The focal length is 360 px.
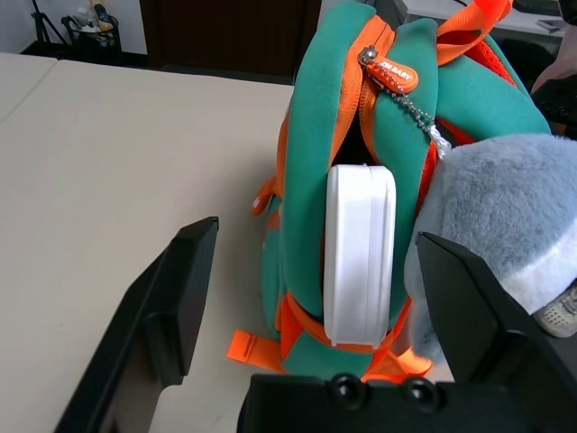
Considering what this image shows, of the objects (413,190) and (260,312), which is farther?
(260,312)

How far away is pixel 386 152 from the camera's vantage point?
0.163 metres

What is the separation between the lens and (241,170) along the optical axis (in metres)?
0.447

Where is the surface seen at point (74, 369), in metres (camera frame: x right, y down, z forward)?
(-0.172, 0.122, 0.284)

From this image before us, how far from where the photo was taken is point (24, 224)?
371 millimetres

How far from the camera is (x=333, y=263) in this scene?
0.525 feet

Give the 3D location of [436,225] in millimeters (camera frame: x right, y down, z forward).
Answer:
(60, 3, 144)

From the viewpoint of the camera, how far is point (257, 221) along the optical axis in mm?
402

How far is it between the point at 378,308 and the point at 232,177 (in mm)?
311

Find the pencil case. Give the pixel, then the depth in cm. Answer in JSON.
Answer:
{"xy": [358, 253], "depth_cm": 15.7}

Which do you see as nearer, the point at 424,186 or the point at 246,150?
the point at 424,186

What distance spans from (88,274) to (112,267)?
0.070ft

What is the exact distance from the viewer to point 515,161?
0.432ft

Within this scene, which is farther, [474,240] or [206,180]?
[206,180]

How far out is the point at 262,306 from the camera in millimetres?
340

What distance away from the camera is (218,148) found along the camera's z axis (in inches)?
18.53

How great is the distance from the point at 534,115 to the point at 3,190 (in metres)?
0.495

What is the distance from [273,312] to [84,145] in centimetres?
34.1
